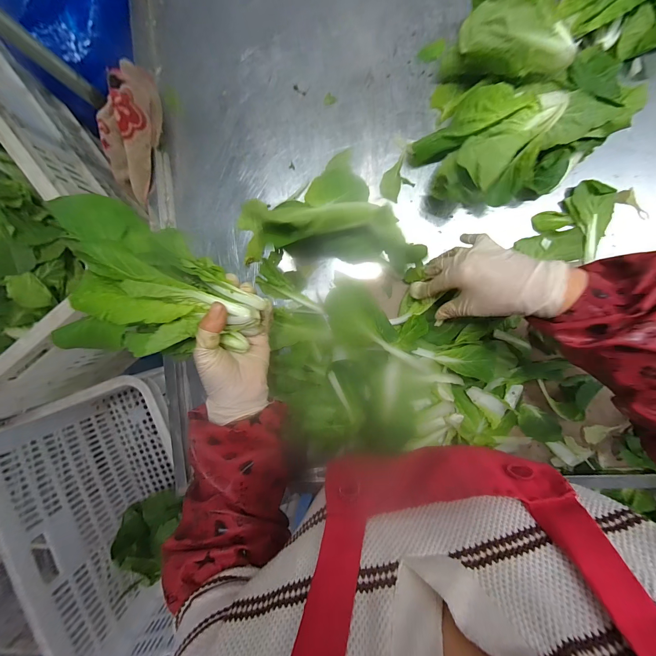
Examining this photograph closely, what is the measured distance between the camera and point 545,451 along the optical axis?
0.424 meters

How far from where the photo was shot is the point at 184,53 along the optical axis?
434 millimetres

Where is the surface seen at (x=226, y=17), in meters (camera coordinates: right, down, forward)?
(-0.147, -0.448, 0.427)

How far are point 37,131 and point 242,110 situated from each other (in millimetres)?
289

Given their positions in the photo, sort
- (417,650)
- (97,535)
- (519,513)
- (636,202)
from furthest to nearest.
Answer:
(97,535)
(636,202)
(519,513)
(417,650)

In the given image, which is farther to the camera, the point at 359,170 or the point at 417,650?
the point at 359,170

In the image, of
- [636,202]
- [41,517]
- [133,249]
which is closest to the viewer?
[133,249]

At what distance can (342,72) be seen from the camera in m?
0.424

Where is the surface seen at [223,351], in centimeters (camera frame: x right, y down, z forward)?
(-10.7, 2.4, 30.0)

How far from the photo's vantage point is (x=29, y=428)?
63.8 centimetres

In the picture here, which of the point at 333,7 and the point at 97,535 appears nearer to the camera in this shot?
the point at 333,7

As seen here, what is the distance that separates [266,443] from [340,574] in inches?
5.56

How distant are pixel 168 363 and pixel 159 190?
0.261 meters

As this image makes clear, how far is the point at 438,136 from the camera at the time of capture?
0.393 metres

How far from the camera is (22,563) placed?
1.888 ft

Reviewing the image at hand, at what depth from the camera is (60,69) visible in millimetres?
318

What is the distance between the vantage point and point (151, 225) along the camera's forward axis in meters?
0.446

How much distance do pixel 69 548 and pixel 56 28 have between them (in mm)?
957

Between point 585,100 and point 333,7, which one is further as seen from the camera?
point 333,7

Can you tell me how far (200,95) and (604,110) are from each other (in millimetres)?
536

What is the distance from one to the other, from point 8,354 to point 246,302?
310 mm

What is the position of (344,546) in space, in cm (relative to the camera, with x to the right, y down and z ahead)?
(1.2, 16.0, 21.6)

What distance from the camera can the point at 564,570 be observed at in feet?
0.582
